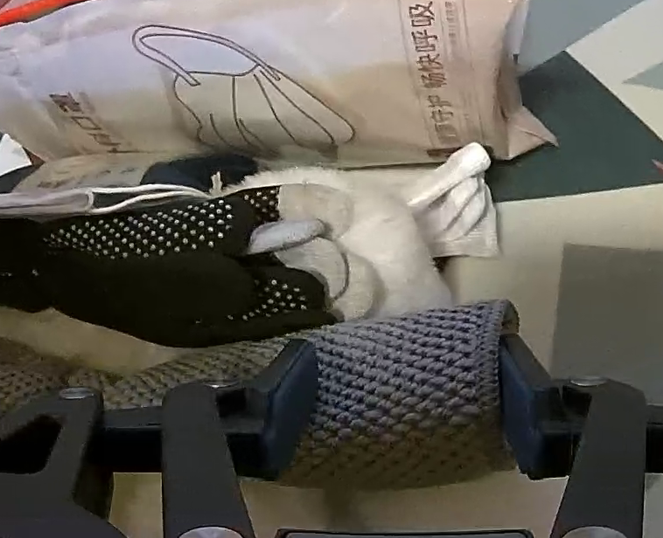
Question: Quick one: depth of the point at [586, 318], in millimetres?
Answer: The depth is 242 millimetres.

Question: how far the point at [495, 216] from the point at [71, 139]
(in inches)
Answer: Somewhere around 8.4 inches.

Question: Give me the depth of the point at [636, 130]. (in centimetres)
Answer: 31.0 centimetres or so.

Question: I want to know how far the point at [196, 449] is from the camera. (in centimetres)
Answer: The depth is 7.9 centimetres.

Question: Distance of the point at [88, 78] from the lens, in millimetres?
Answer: 269 millimetres from the camera.

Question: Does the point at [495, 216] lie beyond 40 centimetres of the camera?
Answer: nope

